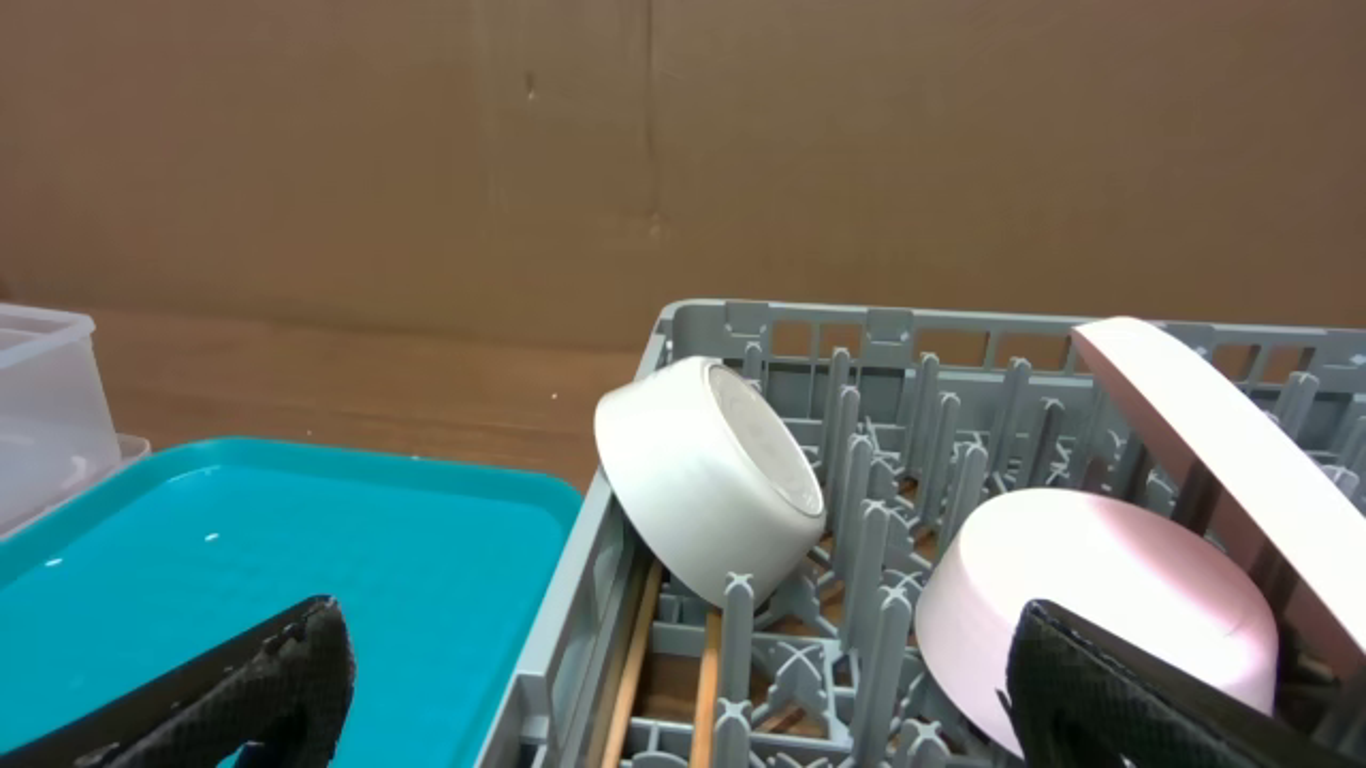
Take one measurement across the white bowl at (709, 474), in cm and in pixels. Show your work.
True size: about 10.2 cm
Edges: (645, 379), (780, 581)
Size in pixels = sqrt((780 - 645)^2 + (581 - 379)^2) = 243 px
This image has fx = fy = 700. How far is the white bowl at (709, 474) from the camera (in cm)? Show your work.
Distance from the camera = focal length * true size / size in pixels = 700 * 10.2 / 243 = 29.4 cm
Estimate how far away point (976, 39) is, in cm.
49.8
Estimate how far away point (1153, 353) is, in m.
0.24
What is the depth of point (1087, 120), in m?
0.51
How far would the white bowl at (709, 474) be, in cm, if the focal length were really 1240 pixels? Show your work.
Distance from the camera = focal length * true size / size in pixels = 1240 * 10.2 / 243 = 52.0 cm
